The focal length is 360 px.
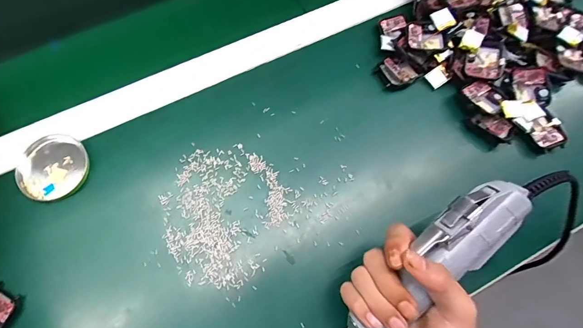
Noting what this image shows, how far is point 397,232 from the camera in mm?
289

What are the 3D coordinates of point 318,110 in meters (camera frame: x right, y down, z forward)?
(0.028, -0.059, 0.391)

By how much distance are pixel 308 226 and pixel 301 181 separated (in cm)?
4.5

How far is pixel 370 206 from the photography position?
368 mm

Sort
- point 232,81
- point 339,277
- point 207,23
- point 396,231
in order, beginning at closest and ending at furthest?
point 396,231 → point 339,277 → point 232,81 → point 207,23

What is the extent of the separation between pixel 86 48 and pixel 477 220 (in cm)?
72.3

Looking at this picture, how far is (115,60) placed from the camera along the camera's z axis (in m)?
0.692

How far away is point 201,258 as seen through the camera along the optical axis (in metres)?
0.327

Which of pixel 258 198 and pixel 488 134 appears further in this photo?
pixel 488 134

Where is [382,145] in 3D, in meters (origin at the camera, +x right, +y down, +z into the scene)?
(0.094, -0.020, 0.388)

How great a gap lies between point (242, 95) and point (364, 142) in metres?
0.139

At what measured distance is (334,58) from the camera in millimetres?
415

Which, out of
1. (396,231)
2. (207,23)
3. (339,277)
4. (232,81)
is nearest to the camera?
(396,231)

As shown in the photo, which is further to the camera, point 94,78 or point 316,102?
point 94,78

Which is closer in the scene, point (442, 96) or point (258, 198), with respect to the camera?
point (258, 198)

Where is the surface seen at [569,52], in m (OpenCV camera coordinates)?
(0.322, -0.132, 0.453)

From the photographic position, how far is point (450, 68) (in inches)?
16.37

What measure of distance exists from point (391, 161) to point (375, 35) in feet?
0.491

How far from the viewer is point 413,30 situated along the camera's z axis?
0.402 metres

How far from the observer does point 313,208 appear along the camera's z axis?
357 mm

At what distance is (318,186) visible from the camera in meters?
0.365

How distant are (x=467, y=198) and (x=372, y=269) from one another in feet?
0.291

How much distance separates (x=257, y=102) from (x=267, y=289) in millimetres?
188
